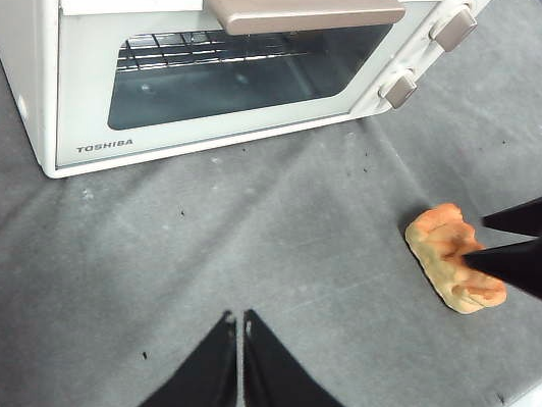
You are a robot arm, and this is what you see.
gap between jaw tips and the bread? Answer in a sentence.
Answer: The fingertips are 35.9 centimeters from the bread.
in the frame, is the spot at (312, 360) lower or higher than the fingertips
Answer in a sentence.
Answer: The spot at (312, 360) is lower in the frame.
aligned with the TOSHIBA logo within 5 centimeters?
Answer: No
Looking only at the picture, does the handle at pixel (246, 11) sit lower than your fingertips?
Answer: No.
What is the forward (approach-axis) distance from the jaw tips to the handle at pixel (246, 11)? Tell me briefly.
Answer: 14.7 centimeters.
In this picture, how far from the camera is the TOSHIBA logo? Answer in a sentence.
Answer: I'd say 34.2 centimeters.
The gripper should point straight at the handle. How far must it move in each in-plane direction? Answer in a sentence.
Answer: The move is 0.3 centimeters right and 8.6 centimeters up.
